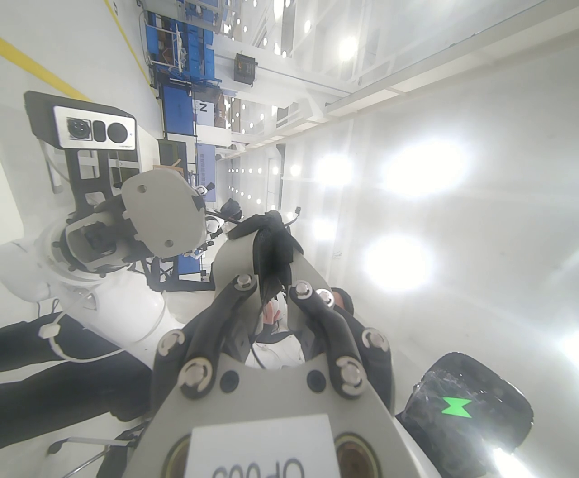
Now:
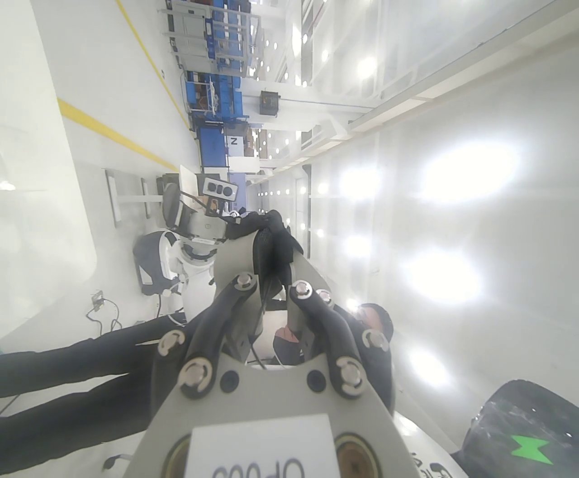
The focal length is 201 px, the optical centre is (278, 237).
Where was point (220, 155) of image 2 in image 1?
[186, 122]
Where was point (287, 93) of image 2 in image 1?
[264, 60]
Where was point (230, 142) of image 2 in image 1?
[199, 108]
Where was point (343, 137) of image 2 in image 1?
[319, 120]
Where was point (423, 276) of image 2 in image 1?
[378, 261]
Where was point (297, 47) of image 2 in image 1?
[279, 10]
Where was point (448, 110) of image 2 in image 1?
[417, 106]
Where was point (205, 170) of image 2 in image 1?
[169, 136]
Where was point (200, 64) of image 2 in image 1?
[165, 6]
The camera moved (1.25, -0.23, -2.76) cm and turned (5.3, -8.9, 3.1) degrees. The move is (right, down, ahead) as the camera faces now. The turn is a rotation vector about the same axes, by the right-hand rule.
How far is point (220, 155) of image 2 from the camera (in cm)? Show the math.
Match in image 1: (186, 122)
Lens distortion: small
Without the rotation = (186, 122) rotated by (-5.3, 8.9, -3.1) degrees = (220, 155)
Shift in x = 220 - 220 = 0 px, too small to triangulate
Depth by eye ~ 592.3 cm
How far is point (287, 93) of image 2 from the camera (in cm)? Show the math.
Match in image 1: (264, 60)
Lens distortion: small
Without the rotation = (264, 60) rotated by (-5.3, 8.9, -3.1) degrees = (287, 91)
Shift in y = 91 - 93 = -2 px, too small to triangulate
Depth by eye ~ 436.1 cm
